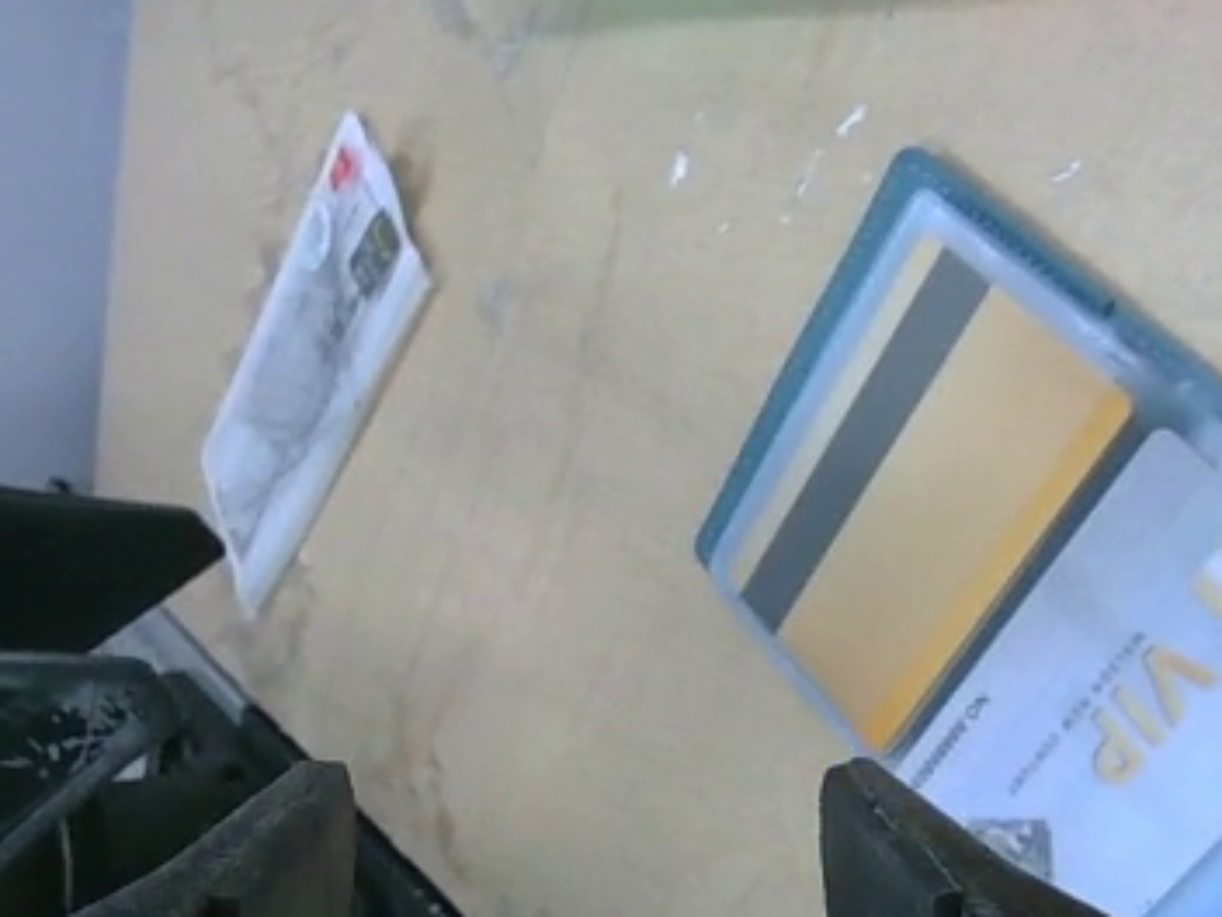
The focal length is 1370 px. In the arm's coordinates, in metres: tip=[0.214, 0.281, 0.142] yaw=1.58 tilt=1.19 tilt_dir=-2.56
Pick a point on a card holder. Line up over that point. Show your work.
Card holder: at (994, 474)
Going straight down, the gripper lands at: (1166, 738)
Gap right in the image ≈ -0.033 m
Gap up in the image ≈ 0.044 m
Image right, in the arm's axes = (cos(yaw), sin(yaw)) = (cos(1.58), sin(1.58)) = (-0.009, 1.000)
Image up, in the arm's axes = (-sin(yaw), cos(yaw)) = (-1.000, -0.009)
Move = gap right × image right + gap up × image up = -0.033 × (-0.009, 1.000) + 0.044 × (-1.000, -0.009) = (-0.044, -0.033) m
Goal = tip + move = (0.214, 0.281) + (-0.044, -0.033) = (0.170, 0.248) m
Distance to move = √((-0.044)² + (-0.033)²) = 0.055 m
Lined up before the move (within 0.02 m)? 0.055 ≥ 0.02, so no
